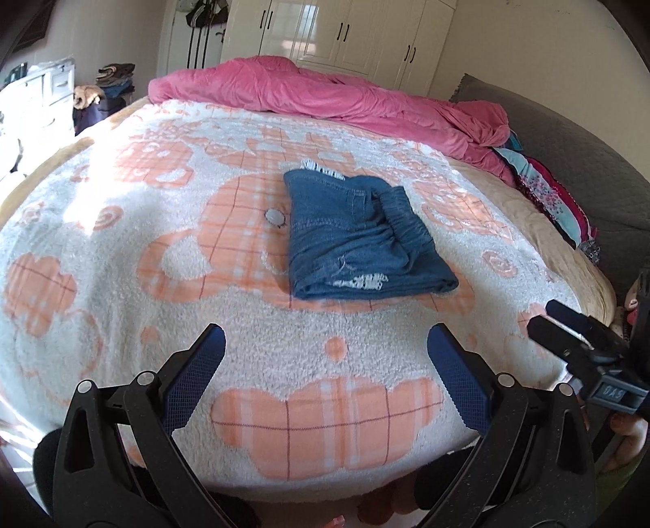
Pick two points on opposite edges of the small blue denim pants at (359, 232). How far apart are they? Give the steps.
Real span: about 13.3 cm
Endpoints: (289, 236), (427, 229)
Span in pixels = sqrt((427 - 289)^2 + (236 - 229)^2) = 138 px
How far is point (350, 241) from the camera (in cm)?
20.4
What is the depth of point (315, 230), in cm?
21.7
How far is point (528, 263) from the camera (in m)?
0.371
